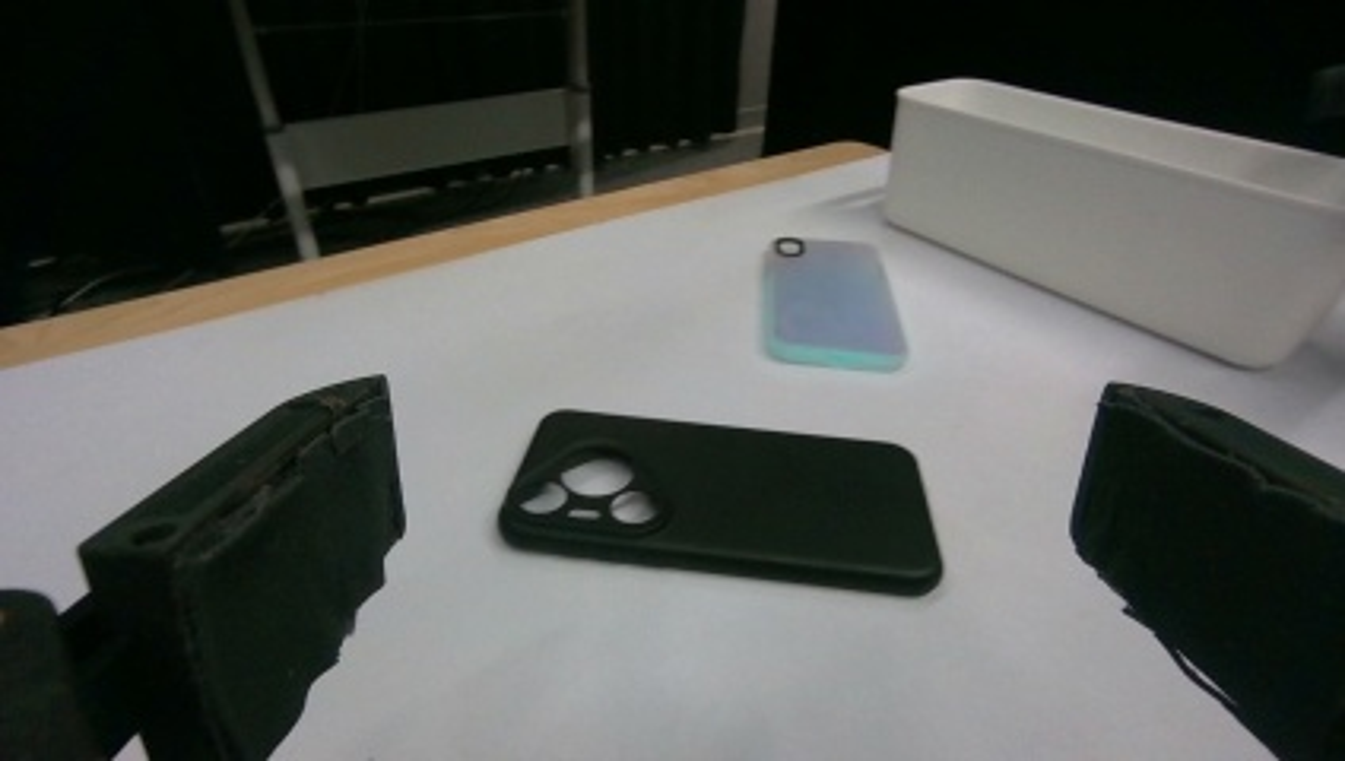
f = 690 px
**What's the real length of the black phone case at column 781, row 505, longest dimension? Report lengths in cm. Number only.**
16.1

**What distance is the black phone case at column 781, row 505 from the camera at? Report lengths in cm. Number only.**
26.6

